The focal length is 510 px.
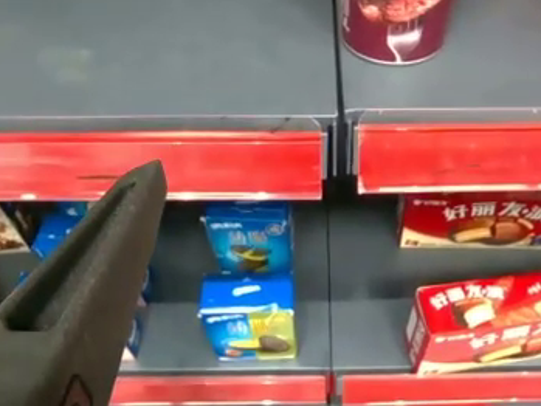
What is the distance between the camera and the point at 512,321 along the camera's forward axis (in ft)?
1.56

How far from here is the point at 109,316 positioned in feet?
0.31

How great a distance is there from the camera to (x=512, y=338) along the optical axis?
496 mm

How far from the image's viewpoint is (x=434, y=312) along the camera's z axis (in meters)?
0.49

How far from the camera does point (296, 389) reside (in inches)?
22.66

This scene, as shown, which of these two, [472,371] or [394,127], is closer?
[394,127]

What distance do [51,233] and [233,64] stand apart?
0.36m

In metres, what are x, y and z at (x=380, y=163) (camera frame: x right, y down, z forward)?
(0.061, -0.022, 0.275)

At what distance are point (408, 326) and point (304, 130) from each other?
0.35 meters

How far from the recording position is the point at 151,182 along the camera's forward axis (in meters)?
0.12

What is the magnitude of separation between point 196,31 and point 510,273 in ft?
1.59

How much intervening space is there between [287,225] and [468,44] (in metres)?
0.30

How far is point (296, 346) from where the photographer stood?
0.59m

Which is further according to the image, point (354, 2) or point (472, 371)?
point (472, 371)

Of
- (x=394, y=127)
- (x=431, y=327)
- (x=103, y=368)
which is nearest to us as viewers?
(x=103, y=368)

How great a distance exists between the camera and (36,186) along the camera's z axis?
0.31m

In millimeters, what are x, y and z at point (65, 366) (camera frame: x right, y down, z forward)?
(-29, 24, 77)

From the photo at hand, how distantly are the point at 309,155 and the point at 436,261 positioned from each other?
414 millimetres

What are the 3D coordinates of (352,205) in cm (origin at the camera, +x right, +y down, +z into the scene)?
(11.5, 0.3, 69.7)

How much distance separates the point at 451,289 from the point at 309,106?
306 mm

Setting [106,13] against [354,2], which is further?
[106,13]

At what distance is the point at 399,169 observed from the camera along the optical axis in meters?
0.28

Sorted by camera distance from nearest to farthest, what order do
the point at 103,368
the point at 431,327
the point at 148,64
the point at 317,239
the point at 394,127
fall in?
the point at 103,368
the point at 394,127
the point at 148,64
the point at 431,327
the point at 317,239
